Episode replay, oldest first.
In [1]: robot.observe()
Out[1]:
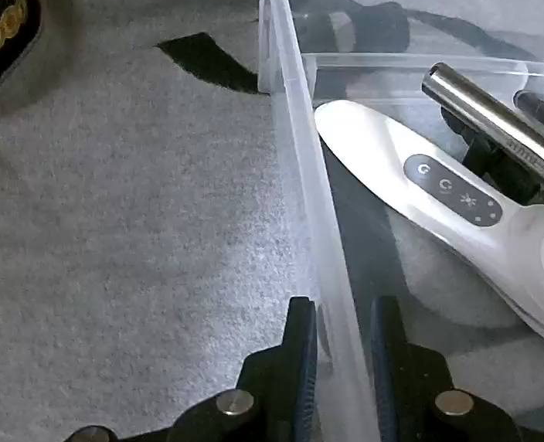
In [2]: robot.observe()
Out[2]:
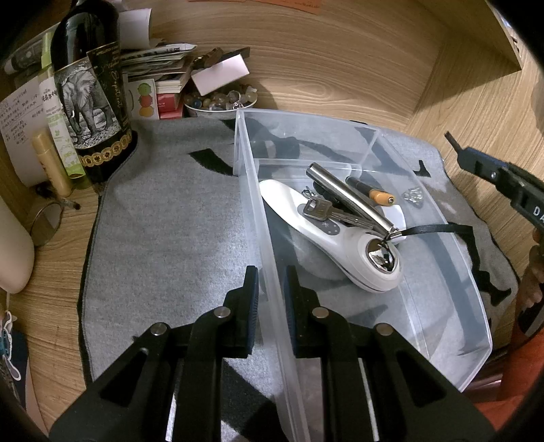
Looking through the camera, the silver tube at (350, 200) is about 17.3 cm away.
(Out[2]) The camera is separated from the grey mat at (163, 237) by 16.2 cm.
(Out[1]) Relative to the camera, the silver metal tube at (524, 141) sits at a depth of 15.8 cm.
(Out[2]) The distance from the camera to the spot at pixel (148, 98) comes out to 18.3 cm.
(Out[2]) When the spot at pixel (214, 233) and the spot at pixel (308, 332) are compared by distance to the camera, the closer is the spot at pixel (308, 332).
